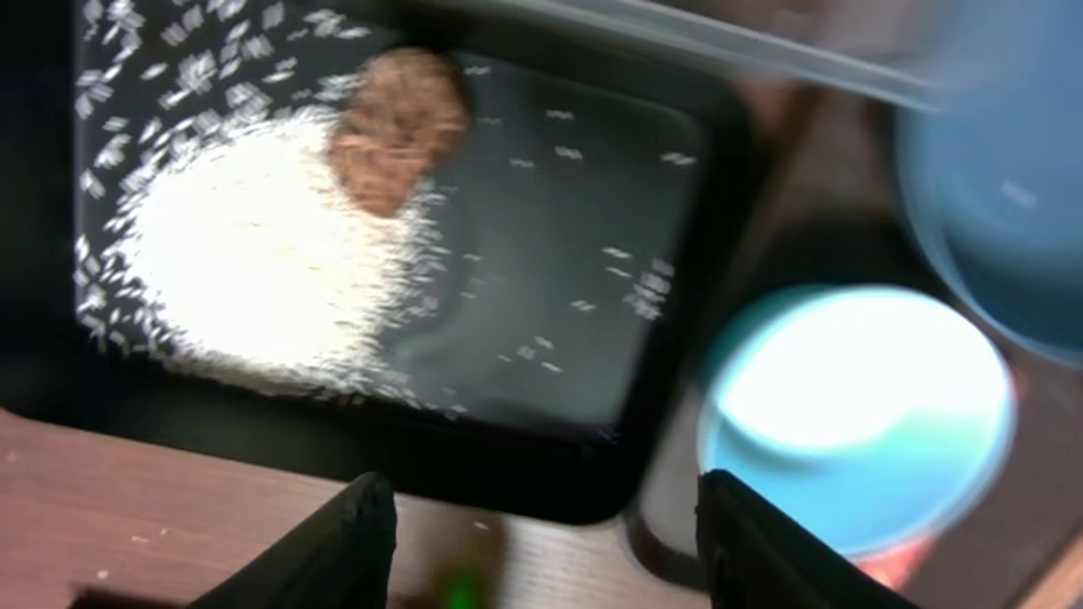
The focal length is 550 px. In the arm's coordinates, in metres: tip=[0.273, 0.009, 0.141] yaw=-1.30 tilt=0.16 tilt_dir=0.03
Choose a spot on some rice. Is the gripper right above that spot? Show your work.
Rice: pixel (268, 268)
Spot straight below the gripper: (530, 278)
Error right in the image ≈ -0.114 m
Error up in the image ≈ 0.005 m
Image right, in the arm's axes = (cos(yaw), sin(yaw)) = (cos(-1.30), sin(-1.30)) = (0.267, -0.964)
Image up, in the arm's axes = (-sin(yaw), cos(yaw)) = (0.964, 0.267)
Move = error right * image right + error up * image up = -0.114 * (0.267, -0.964) + 0.005 * (0.964, 0.267) = (-0.026, 0.111) m
Goal = tip + move = (0.273, 0.009) + (-0.026, 0.111) = (0.247, 0.120) m
Distance to move = sqrt((-0.026)^2 + 0.111^2) = 0.114 m
Lined up (within 0.02 m)? 0.114 >= 0.02, so no
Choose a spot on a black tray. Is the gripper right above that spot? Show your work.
Black tray: pixel (525, 464)
Spot straight below the gripper: (530, 278)
Error right in the image ≈ -0.003 m
Error up in the image ≈ -0.089 m
Image right, in the arm's axes = (cos(yaw), sin(yaw)) = (cos(-1.30), sin(-1.30)) = (0.267, -0.964)
Image up, in the arm's axes = (-sin(yaw), cos(yaw)) = (0.964, 0.267)
Move = error right * image right + error up * image up = -0.003 * (0.267, -0.964) + (-0.089) * (0.964, 0.267) = (-0.087, -0.021) m
Goal = tip + move = (0.273, 0.009) + (-0.087, -0.021) = (0.186, -0.012) m
Distance to move = sqrt((-0.087)^2 + (-0.021)^2) = 0.089 m
Lined up (within 0.02 m)? 0.089 >= 0.02, so no
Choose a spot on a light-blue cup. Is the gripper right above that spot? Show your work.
Light-blue cup: pixel (858, 415)
Spot straight below the gripper: (530, 278)
Error right in the image ≈ 0.158 m
Error up in the image ≈ -0.067 m
Image right, in the arm's axes = (cos(yaw), sin(yaw)) = (cos(-1.30), sin(-1.30)) = (0.267, -0.964)
Image up, in the arm's axes = (-sin(yaw), cos(yaw)) = (0.964, 0.267)
Move = error right * image right + error up * image up = 0.158 * (0.267, -0.964) + (-0.067) * (0.964, 0.267) = (-0.022, -0.170) m
Goal = tip + move = (0.273, 0.009) + (-0.022, -0.170) = (0.251, -0.161) m
Distance to move = sqrt((-0.022)^2 + (-0.170)^2) = 0.171 m
Lined up (within 0.02 m)? 0.171 >= 0.02, so no
